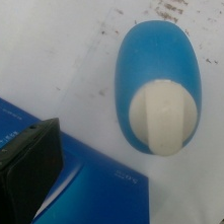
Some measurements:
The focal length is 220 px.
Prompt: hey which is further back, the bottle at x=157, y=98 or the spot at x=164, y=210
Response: the spot at x=164, y=210

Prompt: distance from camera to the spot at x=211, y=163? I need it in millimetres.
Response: 305 millimetres

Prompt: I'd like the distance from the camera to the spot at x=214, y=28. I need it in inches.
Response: 10.3 inches

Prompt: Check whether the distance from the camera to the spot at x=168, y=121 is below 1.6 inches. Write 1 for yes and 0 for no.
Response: 0

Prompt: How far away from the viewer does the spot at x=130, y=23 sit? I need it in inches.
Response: 10.8 inches

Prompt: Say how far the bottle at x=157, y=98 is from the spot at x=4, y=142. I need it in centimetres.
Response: 18.8 centimetres

